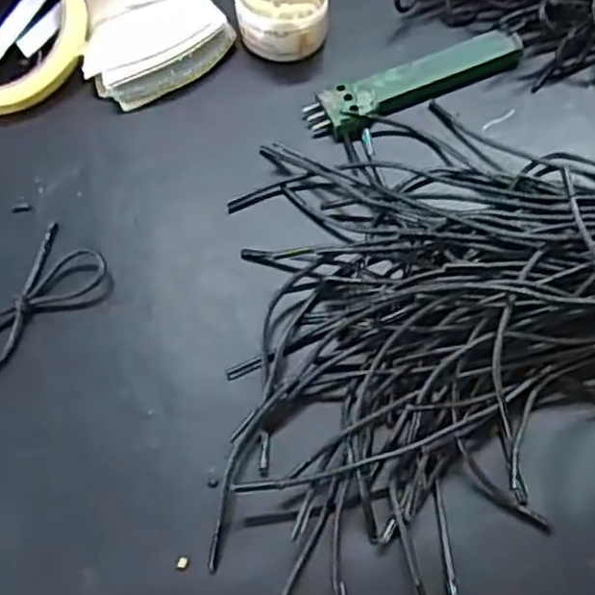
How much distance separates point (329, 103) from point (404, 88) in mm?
37

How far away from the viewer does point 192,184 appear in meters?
0.336

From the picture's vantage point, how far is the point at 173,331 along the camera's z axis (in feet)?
1.002

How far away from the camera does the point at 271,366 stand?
29.0 centimetres

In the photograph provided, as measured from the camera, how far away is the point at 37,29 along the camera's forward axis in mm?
353

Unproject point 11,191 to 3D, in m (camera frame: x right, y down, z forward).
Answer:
(-0.131, -0.049, 0.335)

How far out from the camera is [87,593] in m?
0.259

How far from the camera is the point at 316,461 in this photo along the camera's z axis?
267 millimetres

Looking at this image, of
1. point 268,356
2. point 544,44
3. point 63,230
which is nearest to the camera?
point 268,356

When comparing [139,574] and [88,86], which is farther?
[88,86]

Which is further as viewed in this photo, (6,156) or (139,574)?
(6,156)

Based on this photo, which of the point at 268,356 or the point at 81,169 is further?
the point at 81,169

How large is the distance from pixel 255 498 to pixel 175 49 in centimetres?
21.2

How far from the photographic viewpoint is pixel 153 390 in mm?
293

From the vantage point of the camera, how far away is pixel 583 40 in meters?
0.351

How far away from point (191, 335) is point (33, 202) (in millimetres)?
100

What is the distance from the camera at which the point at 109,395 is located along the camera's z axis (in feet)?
0.958

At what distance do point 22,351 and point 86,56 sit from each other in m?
0.148

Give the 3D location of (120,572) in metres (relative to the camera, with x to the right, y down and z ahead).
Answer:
(-0.063, 0.098, 0.261)

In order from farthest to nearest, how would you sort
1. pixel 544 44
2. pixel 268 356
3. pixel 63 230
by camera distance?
1. pixel 544 44
2. pixel 63 230
3. pixel 268 356

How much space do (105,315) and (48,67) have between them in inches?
5.21

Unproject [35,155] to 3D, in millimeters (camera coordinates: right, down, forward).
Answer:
(-123, -67, 342)

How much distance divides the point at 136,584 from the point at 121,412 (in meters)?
0.065
